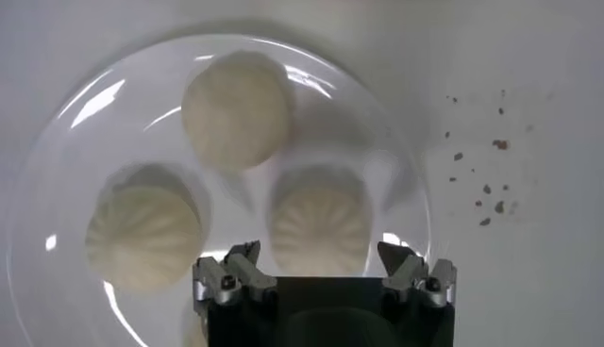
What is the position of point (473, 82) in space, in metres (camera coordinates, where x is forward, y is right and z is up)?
(0.271, 0.146, 0.083)

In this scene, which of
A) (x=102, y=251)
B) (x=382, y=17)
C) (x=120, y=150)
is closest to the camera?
(x=102, y=251)

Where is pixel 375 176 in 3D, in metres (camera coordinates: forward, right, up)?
(0.259, 0.057, 0.000)

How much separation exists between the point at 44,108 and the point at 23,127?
0.073 feet

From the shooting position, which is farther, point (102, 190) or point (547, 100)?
point (547, 100)

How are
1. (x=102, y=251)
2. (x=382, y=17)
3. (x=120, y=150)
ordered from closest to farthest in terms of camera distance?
(x=102, y=251) → (x=120, y=150) → (x=382, y=17)

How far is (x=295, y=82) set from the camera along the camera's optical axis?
0.796ft

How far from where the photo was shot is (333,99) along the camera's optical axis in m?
0.246

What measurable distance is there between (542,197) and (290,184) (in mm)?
226

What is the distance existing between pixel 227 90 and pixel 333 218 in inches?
4.91

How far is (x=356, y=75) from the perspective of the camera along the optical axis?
0.865 feet

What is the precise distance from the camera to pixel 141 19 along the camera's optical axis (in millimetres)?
250

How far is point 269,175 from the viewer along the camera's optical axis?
0.843ft

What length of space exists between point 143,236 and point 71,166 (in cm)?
8.7

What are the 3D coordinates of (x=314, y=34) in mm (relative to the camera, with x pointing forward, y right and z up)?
(260, 8, 119)

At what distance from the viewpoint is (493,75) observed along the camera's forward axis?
10.72 inches

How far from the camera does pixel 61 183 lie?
23.0 cm

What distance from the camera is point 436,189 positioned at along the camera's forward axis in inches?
10.67

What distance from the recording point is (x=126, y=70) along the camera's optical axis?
22.4cm

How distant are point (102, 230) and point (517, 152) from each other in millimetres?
335

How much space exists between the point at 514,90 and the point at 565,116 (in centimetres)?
5.4

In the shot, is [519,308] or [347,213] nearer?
[347,213]
